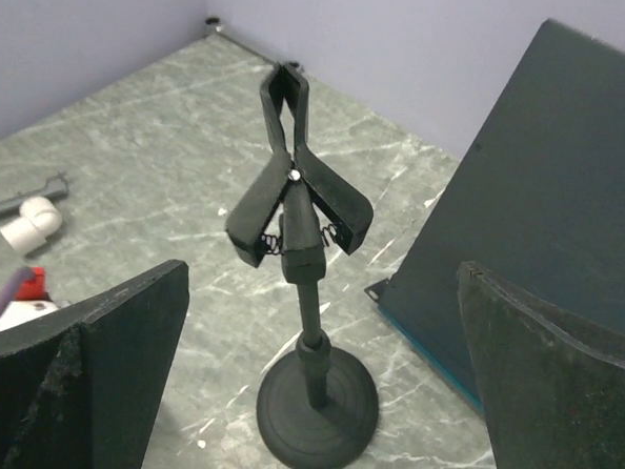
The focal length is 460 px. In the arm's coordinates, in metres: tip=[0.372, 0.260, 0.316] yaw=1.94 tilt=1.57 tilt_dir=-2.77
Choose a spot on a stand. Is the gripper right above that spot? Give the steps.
Stand: at (316, 400)
Going straight down, the gripper lands at: (329, 468)
Error right in the picture ≈ -0.011 m
Error up in the picture ≈ 0.043 m
Picture right, in the arm's axes = (cos(yaw), sin(yaw)) = (cos(1.94), sin(1.94)) = (-0.361, 0.933)
Picture up, in the arm's axes = (-sin(yaw), cos(yaw)) = (-0.933, -0.361)
Move = error right · picture right + error up · picture up = -0.011 · (-0.361, 0.933) + 0.043 · (-0.933, -0.361) = (-0.036, -0.026) m
Goal = tip + move = (0.372, 0.260) + (-0.036, -0.026) = (0.336, 0.234) m
Length of the move = √((-0.036)² + (-0.026)²) = 0.044 m
Lined up (within 0.02 m)? 0.044 ≥ 0.02, so no
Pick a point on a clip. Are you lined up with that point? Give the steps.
Clip: at (289, 189)
Going straight down, the gripper lands at: (329, 468)
Error right in the picture ≈ -0.012 m
Error up in the picture ≈ 0.030 m
Picture right, in the arm's axes = (cos(yaw), sin(yaw)) = (cos(1.94), sin(1.94)) = (-0.361, 0.933)
Picture up, in the arm's axes = (-sin(yaw), cos(yaw)) = (-0.933, -0.361)
Move = error right · picture right + error up · picture up = -0.012 · (-0.361, 0.933) + 0.030 · (-0.933, -0.361) = (-0.024, -0.022) m
Goal = tip + move = (0.372, 0.260) + (-0.024, -0.022) = (0.348, 0.238) m
Length of the move = √((-0.024)² + (-0.022)²) = 0.033 m
Lined up (within 0.02 m)? 0.033 ≥ 0.02, so no
